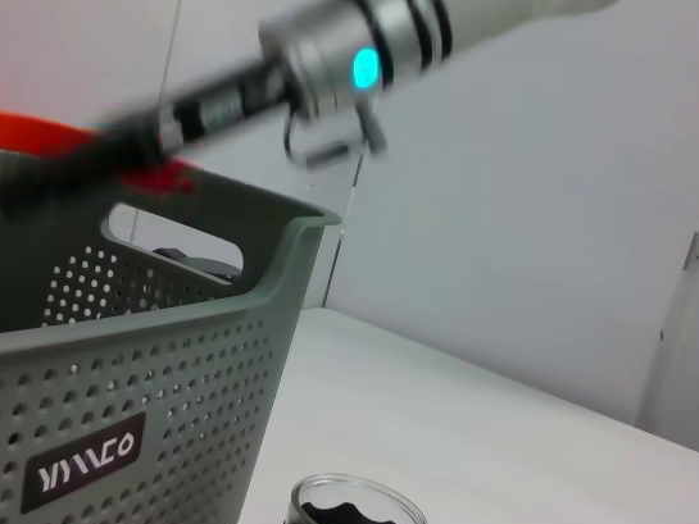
From the viewpoint, pixel (72, 258) is farther than pixel (85, 454) by approximately 23.7 cm.
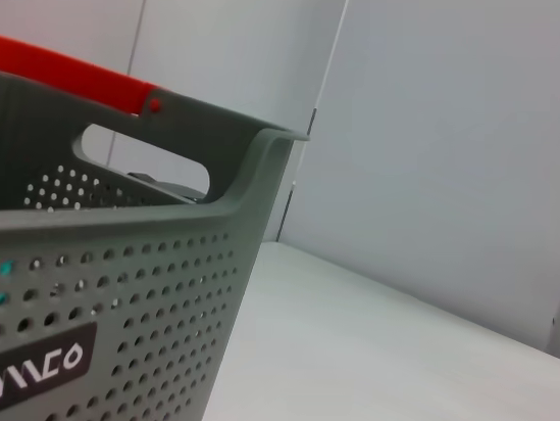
From the viewpoint, pixel (362, 170) is farther than pixel (151, 392) by approximately 60.8 cm.
